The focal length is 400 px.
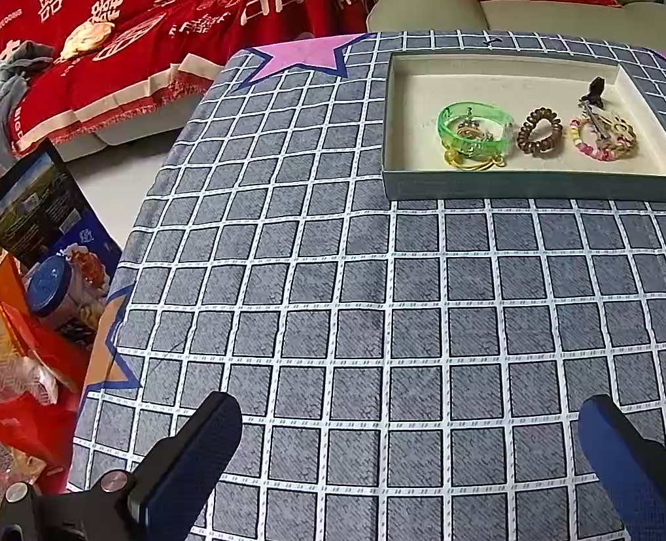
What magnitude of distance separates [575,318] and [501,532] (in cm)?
15.7

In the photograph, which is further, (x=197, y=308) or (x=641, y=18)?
(x=641, y=18)

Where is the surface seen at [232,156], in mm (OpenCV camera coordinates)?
(-113, -123, 422)

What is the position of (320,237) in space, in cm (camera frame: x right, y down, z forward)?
(-1.0, -2.8, 33.5)

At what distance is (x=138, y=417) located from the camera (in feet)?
0.922

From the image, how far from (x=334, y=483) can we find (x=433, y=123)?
0.338 m

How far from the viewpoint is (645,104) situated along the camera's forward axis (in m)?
0.318

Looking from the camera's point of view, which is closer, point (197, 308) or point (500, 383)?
point (500, 383)

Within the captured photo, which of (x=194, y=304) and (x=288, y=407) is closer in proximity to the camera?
(x=288, y=407)

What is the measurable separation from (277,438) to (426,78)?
41.0 centimetres

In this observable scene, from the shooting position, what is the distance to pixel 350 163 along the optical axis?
1.232 feet

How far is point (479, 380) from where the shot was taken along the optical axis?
24.4 cm

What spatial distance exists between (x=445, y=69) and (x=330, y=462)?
1.405 ft

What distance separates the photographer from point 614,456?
0.066 meters

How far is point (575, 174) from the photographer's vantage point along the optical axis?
0.276 metres

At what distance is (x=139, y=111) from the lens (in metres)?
1.106

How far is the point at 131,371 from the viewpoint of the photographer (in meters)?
0.303
